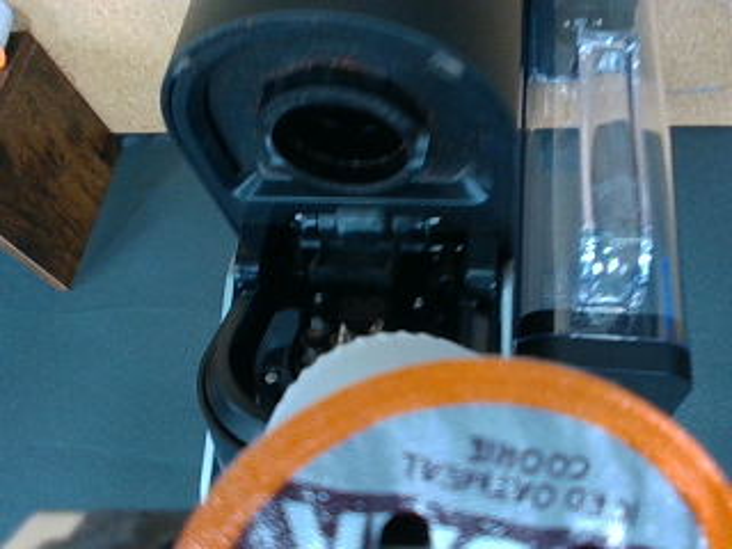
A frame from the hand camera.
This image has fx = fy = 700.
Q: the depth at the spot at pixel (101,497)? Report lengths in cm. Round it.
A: 53 cm.
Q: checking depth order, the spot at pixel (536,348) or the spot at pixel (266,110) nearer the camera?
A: The spot at pixel (266,110).
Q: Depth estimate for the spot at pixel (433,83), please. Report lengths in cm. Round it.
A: 22 cm.
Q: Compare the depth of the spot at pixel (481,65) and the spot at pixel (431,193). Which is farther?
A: The spot at pixel (431,193).
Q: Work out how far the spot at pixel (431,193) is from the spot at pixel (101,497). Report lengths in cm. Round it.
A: 40 cm.
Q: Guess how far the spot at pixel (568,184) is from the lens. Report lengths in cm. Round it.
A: 35 cm.
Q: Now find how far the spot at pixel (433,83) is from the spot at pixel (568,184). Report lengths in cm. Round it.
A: 15 cm.
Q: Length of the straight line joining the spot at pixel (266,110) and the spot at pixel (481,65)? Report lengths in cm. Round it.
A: 7 cm.
